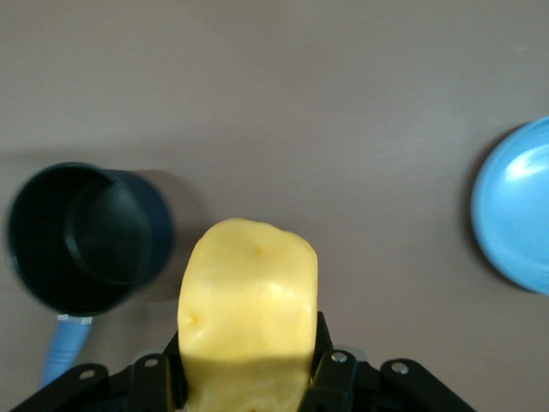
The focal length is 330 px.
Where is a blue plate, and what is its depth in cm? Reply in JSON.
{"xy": [509, 202], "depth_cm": 36.8}
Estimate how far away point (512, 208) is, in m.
0.37
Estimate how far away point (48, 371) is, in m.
0.40
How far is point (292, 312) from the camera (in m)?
0.12
